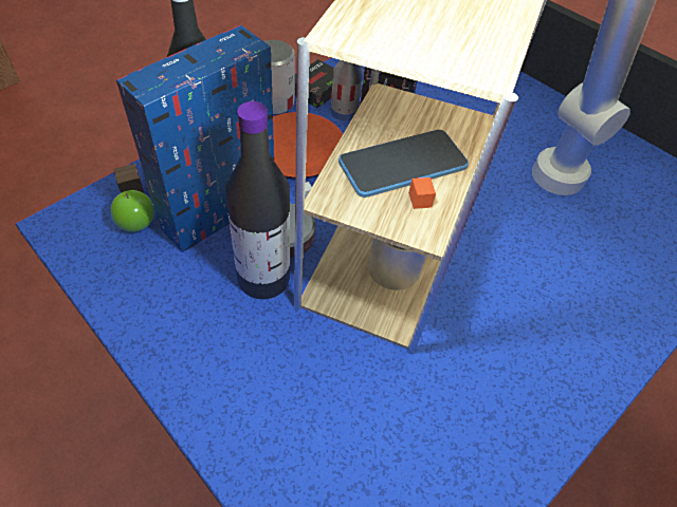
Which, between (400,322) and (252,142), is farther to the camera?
(400,322)

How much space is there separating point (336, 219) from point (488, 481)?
0.351 m

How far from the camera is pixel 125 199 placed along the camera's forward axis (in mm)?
788

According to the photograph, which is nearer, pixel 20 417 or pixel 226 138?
pixel 226 138

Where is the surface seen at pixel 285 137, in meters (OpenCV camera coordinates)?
(-0.094, -0.204, 0.966)

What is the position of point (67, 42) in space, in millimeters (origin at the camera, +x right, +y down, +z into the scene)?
(-1105, -862, 2180)

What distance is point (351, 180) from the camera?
2.039 ft

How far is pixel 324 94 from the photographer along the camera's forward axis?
1015 millimetres

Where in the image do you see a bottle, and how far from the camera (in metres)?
[258,210], 0.621 metres

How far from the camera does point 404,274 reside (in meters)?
0.757

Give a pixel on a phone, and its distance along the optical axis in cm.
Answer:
(402, 163), 64.1 cm

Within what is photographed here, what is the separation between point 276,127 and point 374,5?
0.511 m

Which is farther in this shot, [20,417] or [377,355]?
[20,417]

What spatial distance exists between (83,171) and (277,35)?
1.016 meters

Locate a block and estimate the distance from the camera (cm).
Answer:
[128, 179], 84.2 cm

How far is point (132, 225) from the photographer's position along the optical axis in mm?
793

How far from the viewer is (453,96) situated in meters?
1.069

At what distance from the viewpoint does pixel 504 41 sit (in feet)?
1.491

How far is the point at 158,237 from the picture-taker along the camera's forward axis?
0.823m

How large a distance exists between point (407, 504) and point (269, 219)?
0.359m
